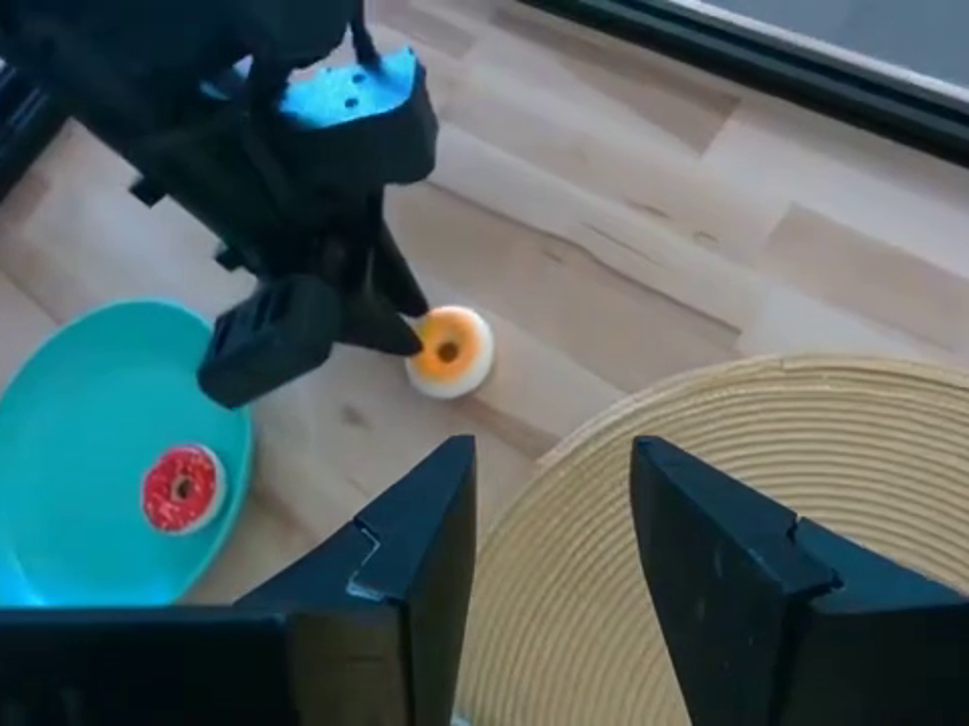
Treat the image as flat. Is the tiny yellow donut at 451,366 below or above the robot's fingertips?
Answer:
In the image, the tiny yellow donut at 451,366 is above the robot's fingertips.
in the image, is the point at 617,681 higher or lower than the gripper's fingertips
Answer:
In the image, the point at 617,681 appears lower than the gripper's fingertips.
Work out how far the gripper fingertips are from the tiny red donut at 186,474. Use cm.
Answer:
The gap is 32.1 cm.
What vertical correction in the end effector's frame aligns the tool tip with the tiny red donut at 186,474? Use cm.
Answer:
Move 13.3 cm down.
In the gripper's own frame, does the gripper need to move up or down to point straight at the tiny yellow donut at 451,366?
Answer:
Move the gripper down.
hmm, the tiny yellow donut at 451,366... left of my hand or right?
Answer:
Easy: left.
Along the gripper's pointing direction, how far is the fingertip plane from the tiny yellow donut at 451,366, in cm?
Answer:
The tiny yellow donut at 451,366: 23.2 cm.
